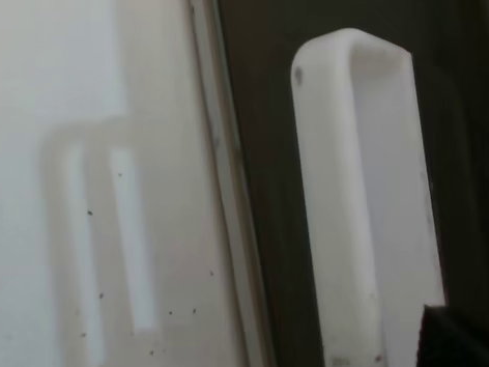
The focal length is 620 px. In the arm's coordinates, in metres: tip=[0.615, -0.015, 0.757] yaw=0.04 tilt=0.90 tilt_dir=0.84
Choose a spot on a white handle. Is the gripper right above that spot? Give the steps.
White handle: pixel (358, 203)
Spot straight below the gripper: (82, 342)
Offset right in the picture: about 0.022 m
Offset up in the picture: about 0.027 m
Picture right, in the arm's axes = (cos(yaw), sin(yaw)) = (cos(0.04), sin(0.04)) = (0.999, 0.040)
Picture up, in the arm's axes = (-sin(yaw), cos(yaw)) = (-0.040, 0.999)
Move = offset right * picture right + offset up * picture up = 0.022 * (0.999, 0.040) + 0.027 * (-0.040, 0.999) = (0.021, 0.028) m
Goal = tip + move = (0.615, -0.015) + (0.021, 0.028) = (0.636, 0.013) m
Length of the move = sqrt(0.021^2 + 0.028^2) = 0.035 m
Lined up (within 0.02 m)? 0.035 >= 0.02, so no
